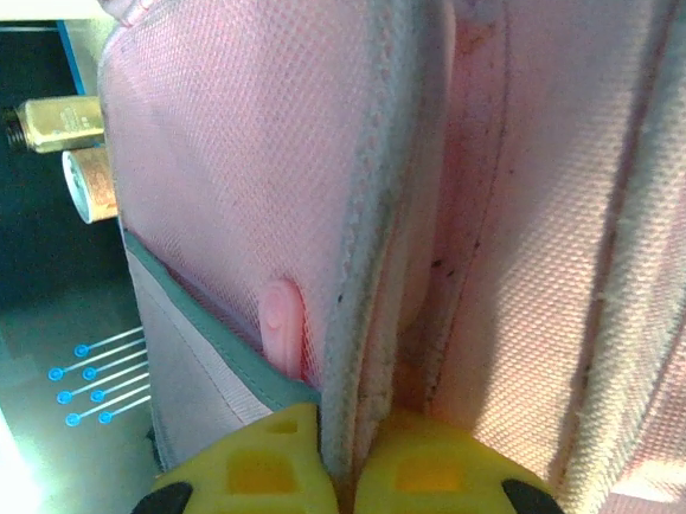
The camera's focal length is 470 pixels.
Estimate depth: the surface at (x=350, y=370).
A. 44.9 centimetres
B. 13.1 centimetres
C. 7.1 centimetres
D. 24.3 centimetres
C
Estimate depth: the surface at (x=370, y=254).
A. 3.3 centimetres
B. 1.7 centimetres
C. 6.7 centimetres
C
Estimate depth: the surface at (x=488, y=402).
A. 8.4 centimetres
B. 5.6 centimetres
A
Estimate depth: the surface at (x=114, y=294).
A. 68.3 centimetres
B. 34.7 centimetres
A
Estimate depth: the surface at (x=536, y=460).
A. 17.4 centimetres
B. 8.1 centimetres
B
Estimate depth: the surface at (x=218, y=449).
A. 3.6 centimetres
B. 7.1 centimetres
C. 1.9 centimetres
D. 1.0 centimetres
B
